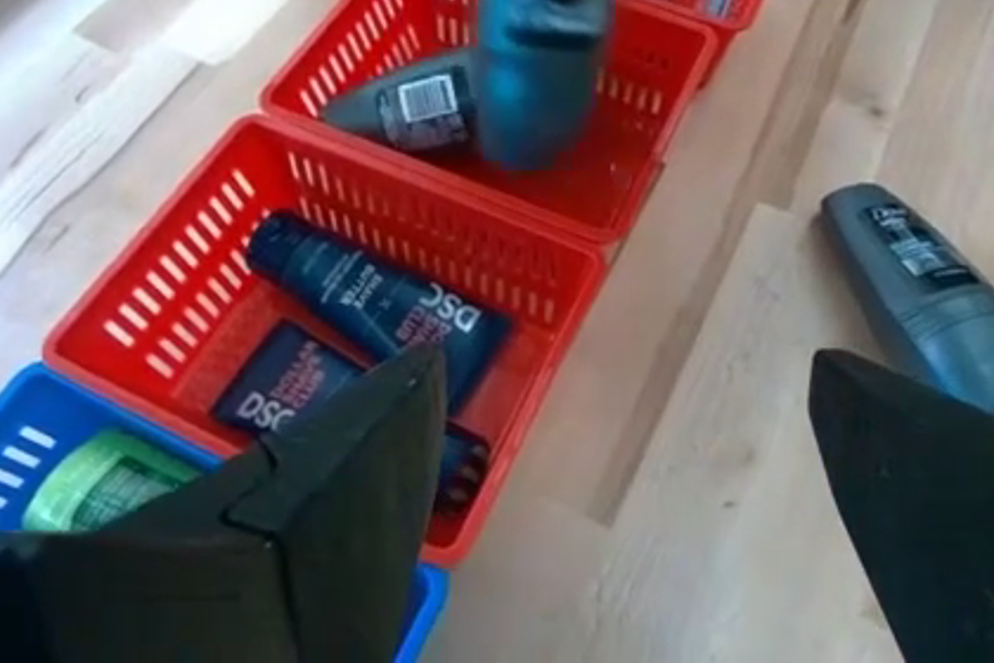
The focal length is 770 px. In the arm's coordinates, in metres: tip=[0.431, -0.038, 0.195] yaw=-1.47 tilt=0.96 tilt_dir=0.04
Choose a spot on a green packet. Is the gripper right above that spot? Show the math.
Green packet: pixel (93, 486)
Where the gripper would land: (553, 604)
Offset right in the picture ≈ -0.140 m
Offset up in the picture ≈ 0.023 m
Picture right, in the arm's axes = (cos(yaw), sin(yaw)) = (cos(-1.47), sin(-1.47)) = (0.101, -0.995)
Picture up, in the arm's axes = (-sin(yaw), cos(yaw)) = (0.995, 0.101)
Move = offset right × picture right + offset up × picture up = -0.140 × (0.101, -0.995) + 0.023 × (0.995, 0.101) = (0.009, 0.142) m
New position = tip + move = (0.431, -0.038) + (0.009, 0.142) = (0.440, 0.104) m
Length of the move = √(0.009² + 0.142²) = 0.142 m
Lined up (within 0.02 m)? 0.142 ≥ 0.02, so no
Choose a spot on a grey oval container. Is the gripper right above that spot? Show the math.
Grey oval container: pixel (543, 10)
Where the gripper would land: (553, 604)
Offset right in the picture ≈ -0.012 m
Offset up in the picture ≈ 0.144 m
Picture right, in the arm's axes = (cos(yaw), sin(yaw)) = (cos(-1.47), sin(-1.47)) = (0.101, -0.995)
Picture up, in the arm's axes = (-sin(yaw), cos(yaw)) = (0.995, 0.101)
Move = offset right × picture right + offset up × picture up = -0.012 × (0.101, -0.995) + 0.144 × (0.995, 0.101) = (0.142, 0.026) m
New position = tip + move = (0.431, -0.038) + (0.142, 0.026) = (0.573, -0.012) m
Length of the move = √(0.142² + 0.026²) = 0.144 m
Lined up (within 0.02 m)? 0.144 ≥ 0.02, so no
